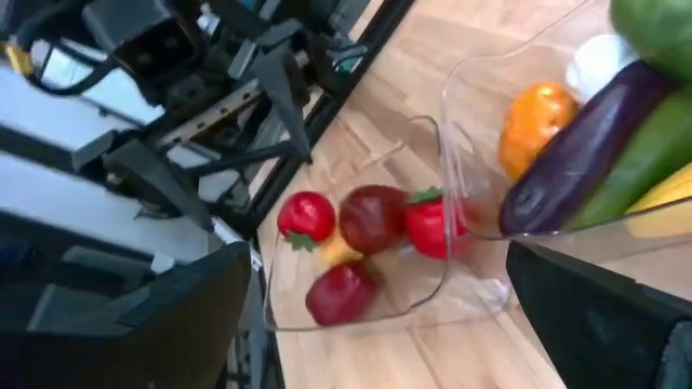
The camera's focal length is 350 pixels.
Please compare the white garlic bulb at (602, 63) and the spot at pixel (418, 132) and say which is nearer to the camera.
That's the white garlic bulb at (602, 63).
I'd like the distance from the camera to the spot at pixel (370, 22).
Estimated at 68.3 centimeters.
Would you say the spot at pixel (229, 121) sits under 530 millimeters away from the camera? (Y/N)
Y
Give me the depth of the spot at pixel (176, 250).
Roughly 289.2 centimeters.
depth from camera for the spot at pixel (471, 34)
I'd estimate 47.3 centimeters.
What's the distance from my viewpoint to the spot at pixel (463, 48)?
It's about 47.6 centimeters away.
